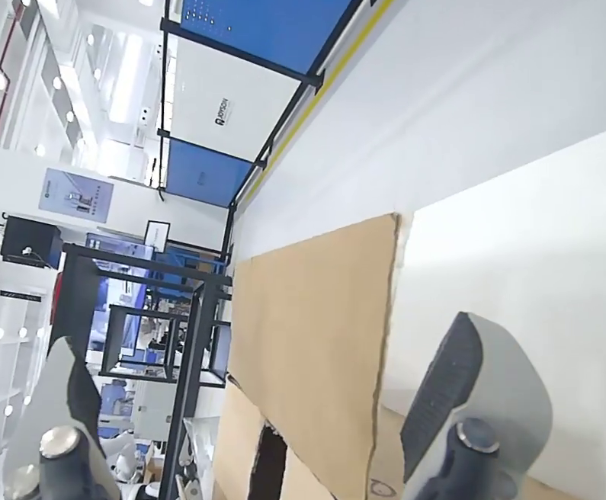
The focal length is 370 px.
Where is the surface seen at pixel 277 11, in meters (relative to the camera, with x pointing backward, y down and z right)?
(-2.410, -1.433, -0.165)

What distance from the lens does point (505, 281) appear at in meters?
0.29

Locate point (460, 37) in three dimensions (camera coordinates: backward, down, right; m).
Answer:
(-1.488, -0.775, 0.581)

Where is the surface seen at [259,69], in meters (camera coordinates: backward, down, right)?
(-2.926, -1.315, -0.337)

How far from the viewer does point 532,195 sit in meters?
0.29

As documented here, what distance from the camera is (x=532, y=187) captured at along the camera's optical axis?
0.29 m

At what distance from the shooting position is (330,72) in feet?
9.17

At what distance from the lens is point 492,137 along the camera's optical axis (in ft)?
3.96

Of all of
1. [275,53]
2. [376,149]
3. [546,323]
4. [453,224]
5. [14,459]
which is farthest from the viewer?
[275,53]

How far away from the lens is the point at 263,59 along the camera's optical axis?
9.188 feet

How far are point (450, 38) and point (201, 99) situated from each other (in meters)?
2.33

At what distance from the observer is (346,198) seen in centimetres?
206.3

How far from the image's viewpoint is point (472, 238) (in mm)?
336

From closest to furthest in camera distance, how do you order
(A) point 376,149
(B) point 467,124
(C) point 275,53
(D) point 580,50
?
(D) point 580,50, (B) point 467,124, (A) point 376,149, (C) point 275,53

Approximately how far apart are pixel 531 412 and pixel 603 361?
0.622 feet

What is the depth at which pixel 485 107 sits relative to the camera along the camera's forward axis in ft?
4.17

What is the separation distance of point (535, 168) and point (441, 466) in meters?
0.29

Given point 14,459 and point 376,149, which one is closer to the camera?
point 14,459

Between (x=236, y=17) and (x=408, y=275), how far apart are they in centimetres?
257.2

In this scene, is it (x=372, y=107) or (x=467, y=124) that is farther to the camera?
(x=372, y=107)

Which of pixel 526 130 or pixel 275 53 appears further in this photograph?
pixel 275 53

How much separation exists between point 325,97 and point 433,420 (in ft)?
9.58

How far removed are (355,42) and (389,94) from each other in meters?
0.79
